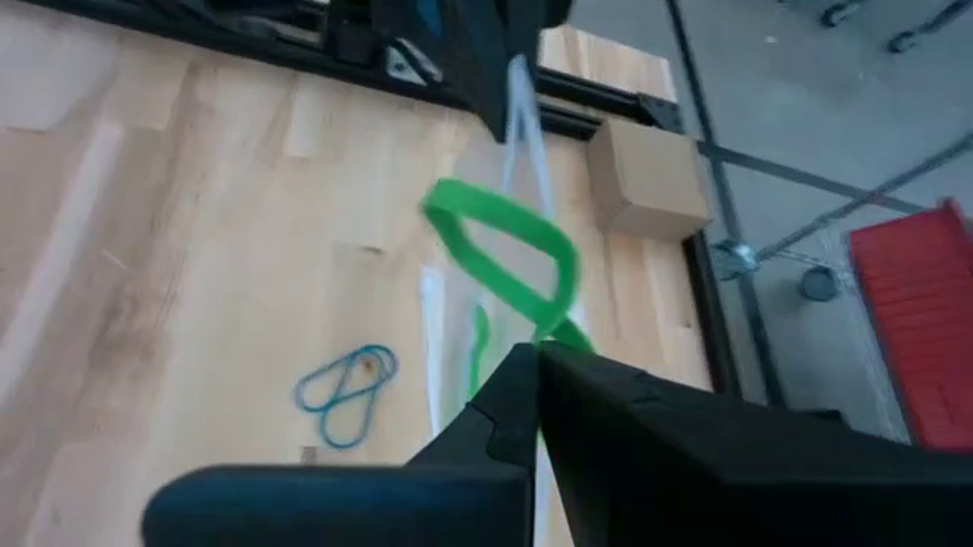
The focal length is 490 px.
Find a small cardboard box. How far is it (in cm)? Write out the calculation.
Pixel: (643, 158)
Opposite edges: (589, 171), (703, 190)
Span in the image = √((703 - 589)² + (190 - 171)²) = 116 px
Actual span ≈ 11.7 cm
Distance from the camera = focal length × actual span / span in the image = 490 × 11.7 / 116 = 49.4 cm
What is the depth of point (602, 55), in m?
0.620
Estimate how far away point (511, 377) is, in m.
0.085
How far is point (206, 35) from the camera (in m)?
0.418
